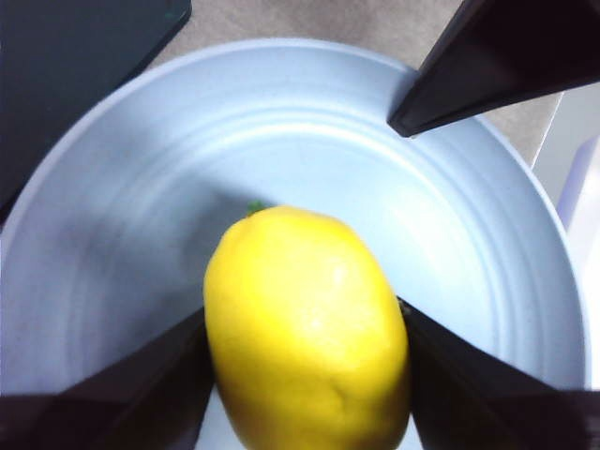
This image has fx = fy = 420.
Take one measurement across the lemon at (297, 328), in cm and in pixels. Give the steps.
Physical size ≈ 4.9 cm
Endpoints: (206, 328), (405, 328)
Size in pixels = 405 - 206 = 199 px
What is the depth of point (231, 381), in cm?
9.9
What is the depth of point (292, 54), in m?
0.18
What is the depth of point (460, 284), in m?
0.21
